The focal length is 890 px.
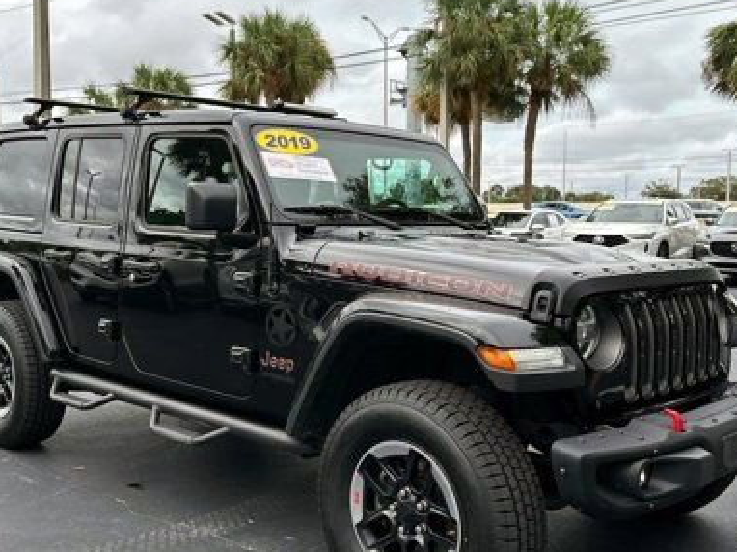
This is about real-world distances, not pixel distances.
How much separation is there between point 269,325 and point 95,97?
34045mm

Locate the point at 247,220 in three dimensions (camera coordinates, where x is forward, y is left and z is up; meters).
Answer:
(3.81, 0.52, 0.24)

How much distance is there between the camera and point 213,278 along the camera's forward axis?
3925 mm

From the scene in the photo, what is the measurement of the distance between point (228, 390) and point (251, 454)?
1429 millimetres

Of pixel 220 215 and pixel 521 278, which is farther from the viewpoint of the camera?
pixel 220 215

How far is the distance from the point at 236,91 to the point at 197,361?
26.6m

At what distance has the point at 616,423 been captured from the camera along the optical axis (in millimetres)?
3148

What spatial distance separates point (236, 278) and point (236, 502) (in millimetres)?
1272

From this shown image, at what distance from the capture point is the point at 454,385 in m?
3.16

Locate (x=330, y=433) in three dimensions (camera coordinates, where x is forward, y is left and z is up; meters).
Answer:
(3.29, 0.14, -0.58)

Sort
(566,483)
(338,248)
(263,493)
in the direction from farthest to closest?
1. (263,493)
2. (338,248)
3. (566,483)

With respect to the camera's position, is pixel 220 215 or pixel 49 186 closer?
pixel 220 215

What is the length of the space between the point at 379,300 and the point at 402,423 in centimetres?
46

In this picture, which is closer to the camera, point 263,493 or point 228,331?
point 228,331

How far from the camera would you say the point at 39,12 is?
1408 centimetres

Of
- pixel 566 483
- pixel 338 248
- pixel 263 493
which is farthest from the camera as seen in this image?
pixel 263 493

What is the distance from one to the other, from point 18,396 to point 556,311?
3.37 meters

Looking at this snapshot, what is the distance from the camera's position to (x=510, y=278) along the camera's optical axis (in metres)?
3.08

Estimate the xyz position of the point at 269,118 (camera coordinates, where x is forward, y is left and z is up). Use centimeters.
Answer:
(411, 46, 73)

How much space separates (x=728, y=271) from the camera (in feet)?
52.8

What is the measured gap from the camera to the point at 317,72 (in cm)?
2933

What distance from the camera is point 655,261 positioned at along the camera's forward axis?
3.56m

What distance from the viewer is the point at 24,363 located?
4950mm
